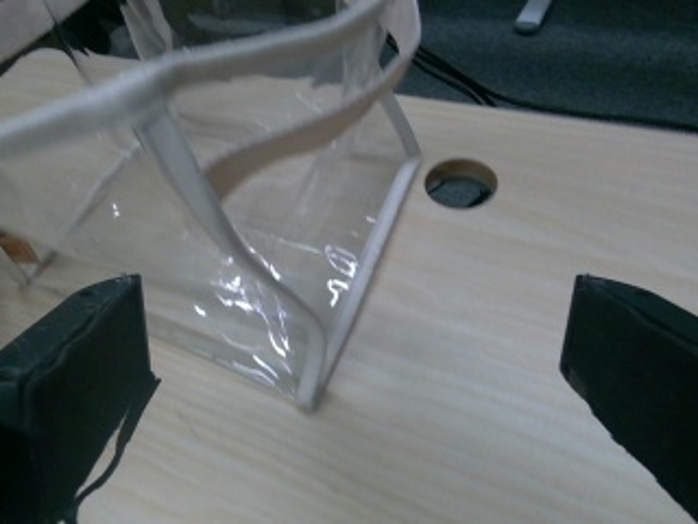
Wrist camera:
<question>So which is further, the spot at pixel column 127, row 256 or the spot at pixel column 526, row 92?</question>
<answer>the spot at pixel column 526, row 92</answer>
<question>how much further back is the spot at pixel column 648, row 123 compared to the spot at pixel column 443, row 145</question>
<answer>851 mm</answer>
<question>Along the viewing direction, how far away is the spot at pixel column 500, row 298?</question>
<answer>286 mm</answer>
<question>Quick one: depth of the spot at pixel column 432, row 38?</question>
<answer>1540 mm</answer>
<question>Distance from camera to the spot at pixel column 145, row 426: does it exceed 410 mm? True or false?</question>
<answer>false</answer>
